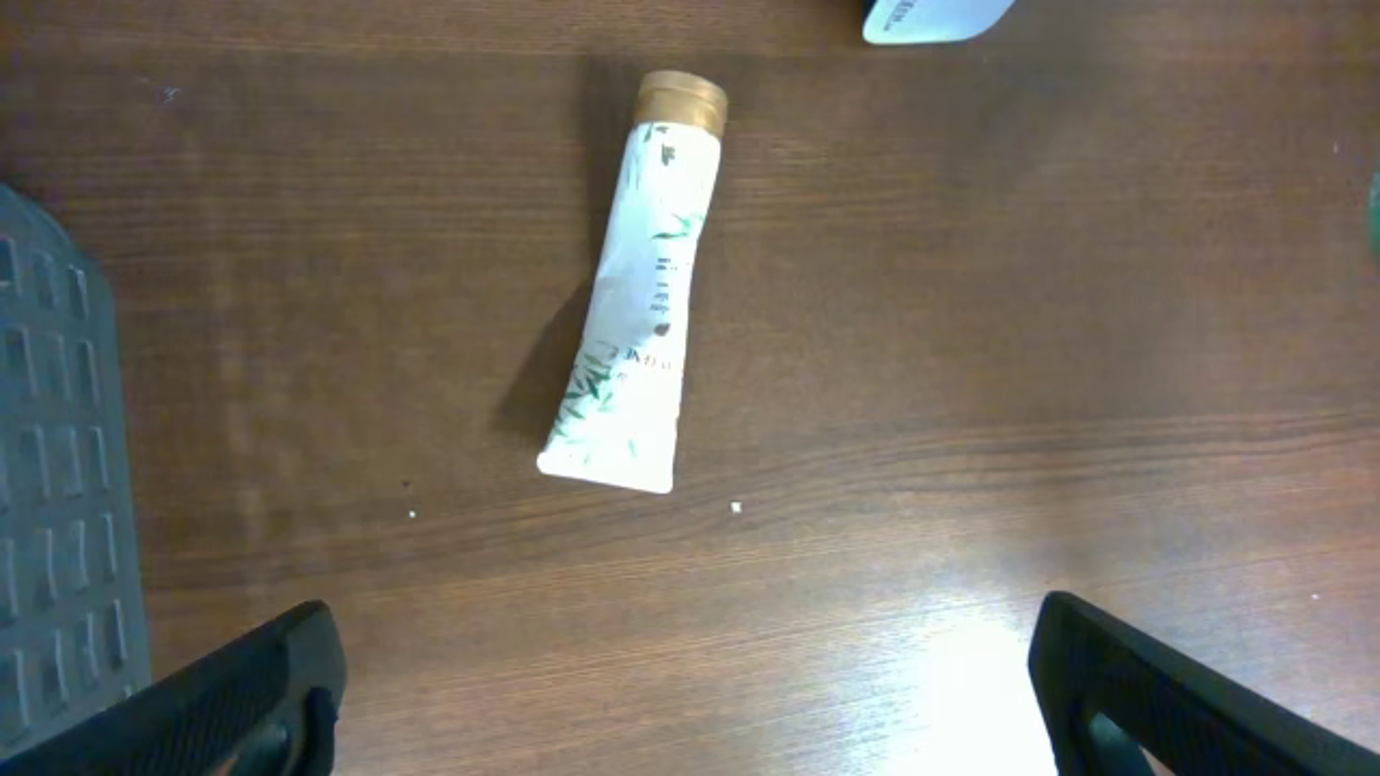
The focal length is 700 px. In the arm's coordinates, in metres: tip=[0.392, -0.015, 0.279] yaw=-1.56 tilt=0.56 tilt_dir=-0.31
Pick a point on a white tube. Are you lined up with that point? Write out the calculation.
White tube: pixel (611, 445)
Where the gripper would land: (584, 490)
Error right in the picture: about 0.011 m
Error up in the picture: about 0.025 m
Picture right, in the arm's axes = (cos(yaw), sin(yaw)) = (cos(-1.56), sin(-1.56)) = (0.011, -1.000)
Picture up, in the arm's axes = (-sin(yaw), cos(yaw)) = (1.000, 0.011)
Move = error right * picture right + error up * picture up = 0.011 * (0.011, -1.000) + 0.025 * (1.000, 0.011) = (0.025, -0.011) m
New position = tip + move = (0.392, -0.015) + (0.025, -0.011) = (0.417, -0.026) m
Length of the move = sqrt(0.025^2 + (-0.011)^2) = 0.027 m
Lined up (within 0.02 m)? 0.027 >= 0.02, so no
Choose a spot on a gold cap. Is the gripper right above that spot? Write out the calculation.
Gold cap: pixel (678, 98)
Where the gripper would land: (584, 490)
Error right in the picture: about 0.040 m
Error up in the picture: about 0.198 m
Picture right, in the arm's axes = (cos(yaw), sin(yaw)) = (cos(-1.56), sin(-1.56)) = (0.011, -1.000)
Picture up, in the arm's axes = (-sin(yaw), cos(yaw)) = (1.000, 0.011)
Move = error right * picture right + error up * picture up = 0.040 * (0.011, -1.000) + 0.198 * (1.000, 0.011) = (0.198, -0.038) m
New position = tip + move = (0.392, -0.015) + (0.198, -0.038) = (0.590, -0.053) m
Length of the move = sqrt(0.198^2 + (-0.038)^2) = 0.202 m
Lined up (within 0.02 m)? 0.202 >= 0.02, so no
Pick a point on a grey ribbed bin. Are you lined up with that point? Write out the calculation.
Grey ribbed bin: pixel (74, 632)
Where the gripper would land: (584, 490)
Error right in the picture: about -0.191 m
Error up in the picture: about -0.046 m
Picture right, in the arm's axes = (cos(yaw), sin(yaw)) = (cos(-1.56), sin(-1.56)) = (0.011, -1.000)
Picture up, in the arm's axes = (-sin(yaw), cos(yaw)) = (1.000, 0.011)
Move = error right * picture right + error up * picture up = -0.191 * (0.011, -1.000) + (-0.046) * (1.000, 0.011) = (-0.048, 0.190) m
New position = tip + move = (0.392, -0.015) + (-0.048, 0.190) = (0.344, 0.175) m
Length of the move = sqrt((-0.048)^2 + 0.190^2) = 0.196 m
Lined up (within 0.02 m)? 0.196 >= 0.02, so no
